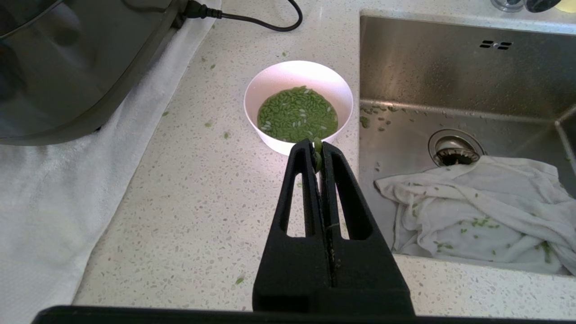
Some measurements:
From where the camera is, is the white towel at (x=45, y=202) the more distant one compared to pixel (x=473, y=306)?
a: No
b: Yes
b
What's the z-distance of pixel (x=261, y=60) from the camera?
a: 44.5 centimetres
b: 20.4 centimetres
a
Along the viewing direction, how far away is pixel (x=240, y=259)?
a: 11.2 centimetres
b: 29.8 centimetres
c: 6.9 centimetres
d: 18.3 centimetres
b
